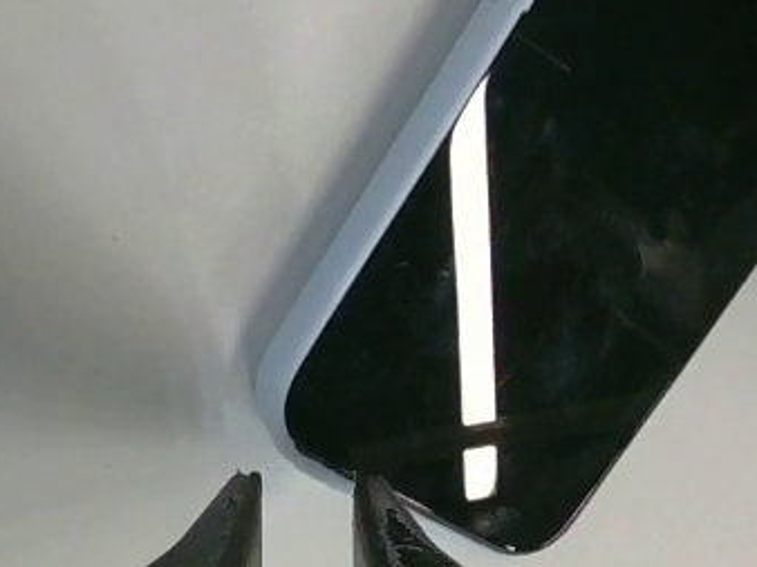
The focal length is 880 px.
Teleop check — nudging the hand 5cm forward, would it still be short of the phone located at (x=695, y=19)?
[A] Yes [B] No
[A] Yes
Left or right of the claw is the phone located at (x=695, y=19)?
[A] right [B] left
[A] right
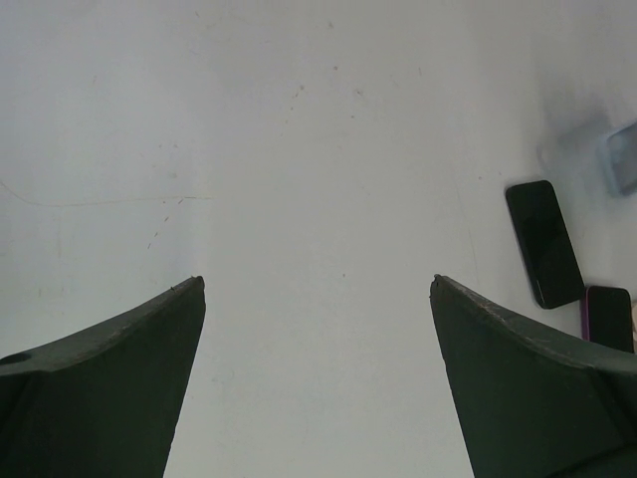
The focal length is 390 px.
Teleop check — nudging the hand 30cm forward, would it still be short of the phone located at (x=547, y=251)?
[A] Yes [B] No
[B] No
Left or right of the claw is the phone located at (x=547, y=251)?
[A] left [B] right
[B] right
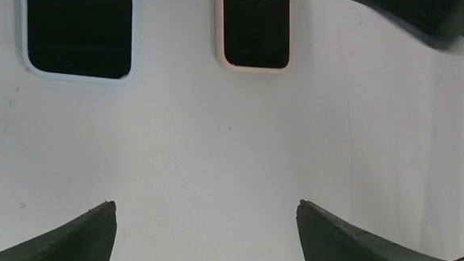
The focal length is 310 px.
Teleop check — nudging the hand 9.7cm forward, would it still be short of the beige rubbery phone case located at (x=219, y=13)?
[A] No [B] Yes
[B] Yes
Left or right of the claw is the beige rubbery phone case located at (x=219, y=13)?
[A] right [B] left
[A] right
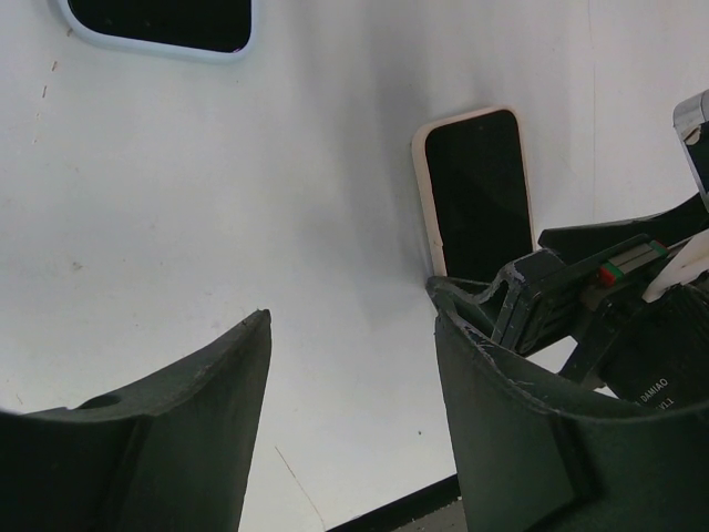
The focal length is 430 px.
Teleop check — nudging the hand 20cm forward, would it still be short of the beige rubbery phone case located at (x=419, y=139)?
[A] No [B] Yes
[A] No
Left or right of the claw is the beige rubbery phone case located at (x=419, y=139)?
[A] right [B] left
[A] right
